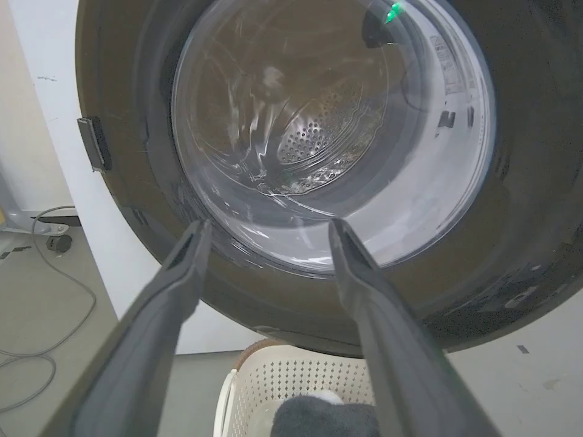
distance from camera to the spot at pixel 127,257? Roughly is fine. ~43 centimeters
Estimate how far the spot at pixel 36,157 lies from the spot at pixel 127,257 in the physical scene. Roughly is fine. ~70 centimeters
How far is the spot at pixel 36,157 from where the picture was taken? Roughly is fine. ~82 centimeters
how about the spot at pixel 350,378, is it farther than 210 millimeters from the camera yes
